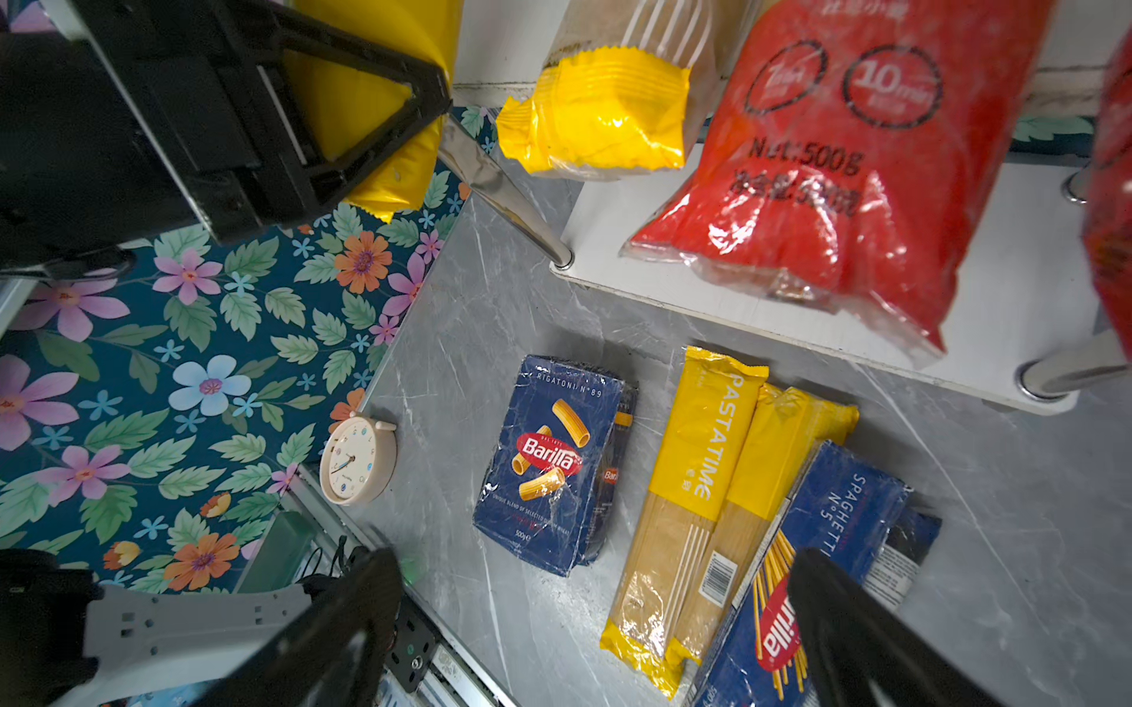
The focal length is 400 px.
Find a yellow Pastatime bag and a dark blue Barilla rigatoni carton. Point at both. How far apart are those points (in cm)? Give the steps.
Yellow Pastatime bag: pixel (717, 393), depth ≈ 43.6 cm
Dark blue Barilla rigatoni carton: pixel (544, 504), depth ≈ 44.7 cm
Offset across the image ≈ 22.4 cm
Depth offset = 44.7 − 43.6 = 1.1 cm
Straight-line distance = √(offset across the image² + depth offset²) = √(22.4² + 1.1²) = 22.4 cm
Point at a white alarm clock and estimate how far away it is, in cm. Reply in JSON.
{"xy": [359, 458], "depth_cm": 62.1}
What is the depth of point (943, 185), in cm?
8.5
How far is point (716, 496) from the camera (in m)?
0.407
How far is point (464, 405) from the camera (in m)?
0.605
